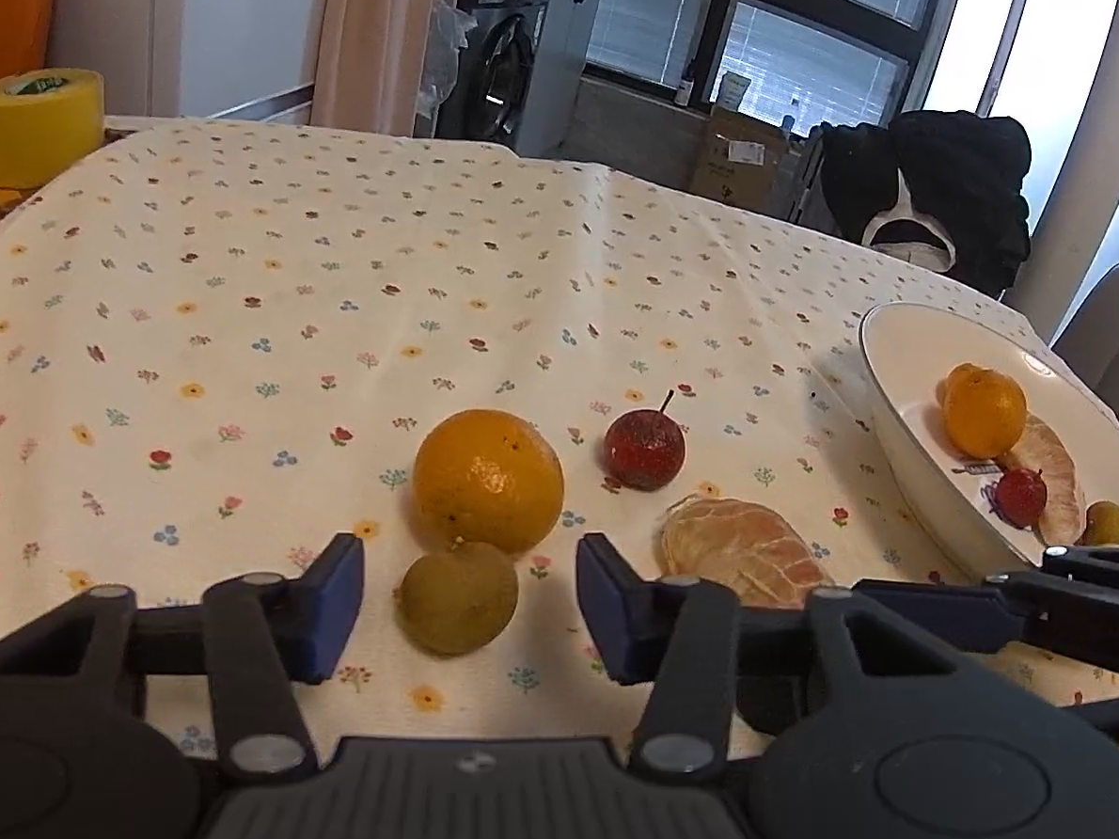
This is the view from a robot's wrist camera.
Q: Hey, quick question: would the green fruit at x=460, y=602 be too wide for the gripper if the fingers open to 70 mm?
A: No.
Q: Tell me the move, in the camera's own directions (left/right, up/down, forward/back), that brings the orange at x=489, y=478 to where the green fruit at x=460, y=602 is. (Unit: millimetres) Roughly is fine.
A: 7 mm left / 26 mm down / 20 mm back.
